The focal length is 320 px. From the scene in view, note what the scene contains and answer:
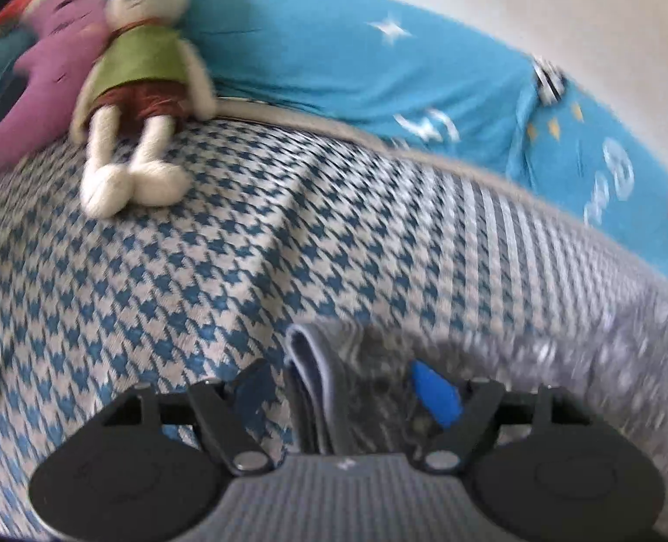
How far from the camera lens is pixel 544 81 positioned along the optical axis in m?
0.28

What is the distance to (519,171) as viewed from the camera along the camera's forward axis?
1.106ft

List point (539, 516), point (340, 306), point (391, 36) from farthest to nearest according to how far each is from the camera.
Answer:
point (391, 36)
point (340, 306)
point (539, 516)

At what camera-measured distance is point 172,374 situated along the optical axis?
166 mm

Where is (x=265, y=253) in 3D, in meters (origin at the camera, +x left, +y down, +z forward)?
(0.047, -0.012, 0.217)

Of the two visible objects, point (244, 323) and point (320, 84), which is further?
point (320, 84)

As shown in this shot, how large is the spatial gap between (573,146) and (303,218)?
0.35 m

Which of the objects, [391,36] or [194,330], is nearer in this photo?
[194,330]

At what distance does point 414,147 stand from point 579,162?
0.22m

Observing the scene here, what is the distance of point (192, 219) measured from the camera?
23.6 cm

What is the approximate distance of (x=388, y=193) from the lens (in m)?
0.29

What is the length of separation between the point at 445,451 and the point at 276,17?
1.356ft

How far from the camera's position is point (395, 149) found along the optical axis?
34.2 centimetres

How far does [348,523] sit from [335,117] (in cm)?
37.1

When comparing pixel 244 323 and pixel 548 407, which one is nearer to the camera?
pixel 548 407

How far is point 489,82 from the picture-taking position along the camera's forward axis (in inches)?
11.43

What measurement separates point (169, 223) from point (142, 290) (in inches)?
2.40

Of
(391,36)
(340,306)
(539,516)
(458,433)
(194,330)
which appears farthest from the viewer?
(391,36)

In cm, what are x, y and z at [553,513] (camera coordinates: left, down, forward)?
(-3.6, 4.0, 3.3)

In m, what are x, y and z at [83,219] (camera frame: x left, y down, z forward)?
(0.212, -0.047, 0.211)

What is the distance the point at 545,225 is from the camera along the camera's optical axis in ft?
1.06

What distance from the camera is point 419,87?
31.1 cm

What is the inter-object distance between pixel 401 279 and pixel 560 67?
40.0 centimetres
